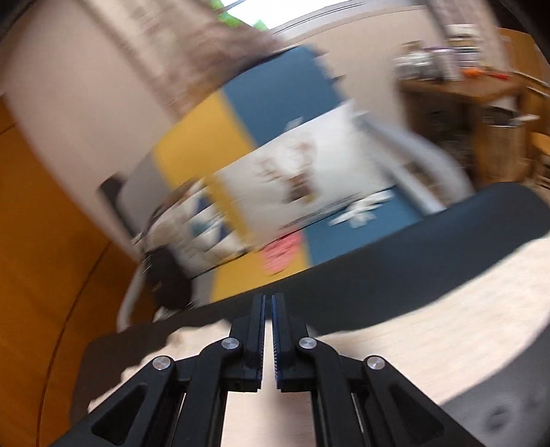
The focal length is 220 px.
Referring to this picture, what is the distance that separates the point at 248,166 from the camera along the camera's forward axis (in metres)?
0.680

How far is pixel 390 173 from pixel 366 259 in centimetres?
47.0

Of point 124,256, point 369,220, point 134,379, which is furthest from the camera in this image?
point 124,256

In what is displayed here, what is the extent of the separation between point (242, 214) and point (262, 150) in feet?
0.777

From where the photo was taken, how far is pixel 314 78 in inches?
25.23

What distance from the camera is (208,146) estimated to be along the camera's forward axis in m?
0.762

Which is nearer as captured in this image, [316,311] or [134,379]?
[134,379]

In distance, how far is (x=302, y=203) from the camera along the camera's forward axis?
2.223 feet

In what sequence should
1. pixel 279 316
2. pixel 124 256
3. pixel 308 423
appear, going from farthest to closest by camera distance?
pixel 124 256 > pixel 308 423 > pixel 279 316

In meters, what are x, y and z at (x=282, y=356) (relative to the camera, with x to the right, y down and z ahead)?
(0.003, 0.047, 0.069)

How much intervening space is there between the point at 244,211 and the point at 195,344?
505 mm

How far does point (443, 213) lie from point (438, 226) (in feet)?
0.092

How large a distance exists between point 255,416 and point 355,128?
70.0 centimetres

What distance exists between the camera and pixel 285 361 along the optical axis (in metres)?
0.068

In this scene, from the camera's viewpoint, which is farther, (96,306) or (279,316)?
(96,306)

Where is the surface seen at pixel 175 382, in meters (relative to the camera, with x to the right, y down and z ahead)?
(-0.035, 0.055, 0.056)

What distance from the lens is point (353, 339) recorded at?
202 millimetres

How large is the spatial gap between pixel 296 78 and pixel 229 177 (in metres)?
0.424

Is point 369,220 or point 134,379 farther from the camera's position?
point 369,220

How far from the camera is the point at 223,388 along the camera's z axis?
5.9 cm

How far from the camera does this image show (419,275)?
0.697 ft

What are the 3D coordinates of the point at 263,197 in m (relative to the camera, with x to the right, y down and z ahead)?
(-0.036, -0.080, 0.695)

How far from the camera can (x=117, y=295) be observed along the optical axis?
3.769 ft
